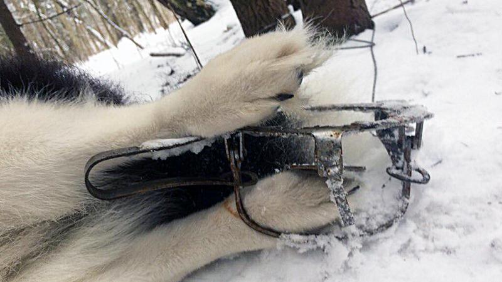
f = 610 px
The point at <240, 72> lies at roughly 58cm from the camera.
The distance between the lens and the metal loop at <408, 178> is 59cm.
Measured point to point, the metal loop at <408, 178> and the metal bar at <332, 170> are 8cm apart.
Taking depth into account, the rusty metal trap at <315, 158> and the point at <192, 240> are 16cm apart.
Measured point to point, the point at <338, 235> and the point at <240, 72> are 19cm apart.
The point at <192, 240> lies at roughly 62cm from the camera.
